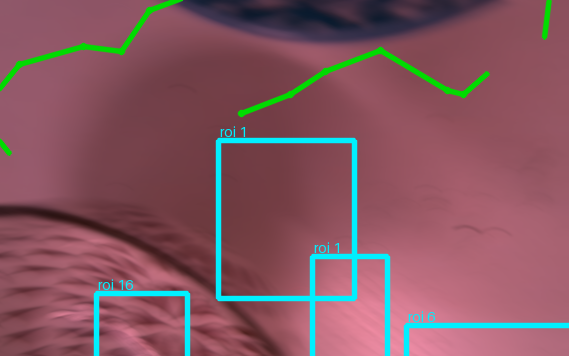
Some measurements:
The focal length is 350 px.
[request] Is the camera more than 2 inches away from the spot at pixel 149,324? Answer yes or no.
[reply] Yes.
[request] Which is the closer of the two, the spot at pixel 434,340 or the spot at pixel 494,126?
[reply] The spot at pixel 494,126.
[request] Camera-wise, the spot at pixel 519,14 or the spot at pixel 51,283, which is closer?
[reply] The spot at pixel 519,14.
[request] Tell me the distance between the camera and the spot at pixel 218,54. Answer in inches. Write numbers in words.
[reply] Five inches.
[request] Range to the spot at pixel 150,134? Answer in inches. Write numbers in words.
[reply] Five inches.
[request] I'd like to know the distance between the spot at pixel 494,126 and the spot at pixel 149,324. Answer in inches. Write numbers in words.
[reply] Five inches.
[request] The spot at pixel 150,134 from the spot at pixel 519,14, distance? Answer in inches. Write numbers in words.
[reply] Five inches.
